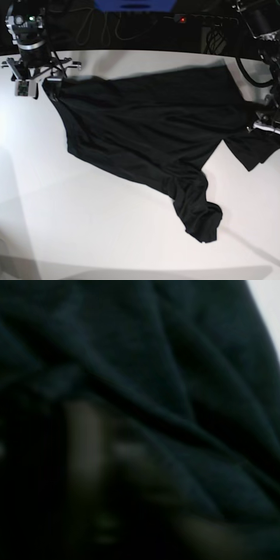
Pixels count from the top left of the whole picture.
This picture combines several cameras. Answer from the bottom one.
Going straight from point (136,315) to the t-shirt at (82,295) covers 1.9cm.
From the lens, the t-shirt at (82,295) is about 13.4cm away.
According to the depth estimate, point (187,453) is 14.2cm from the camera.
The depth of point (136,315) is 13.8cm.
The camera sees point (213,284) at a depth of 15.7cm.
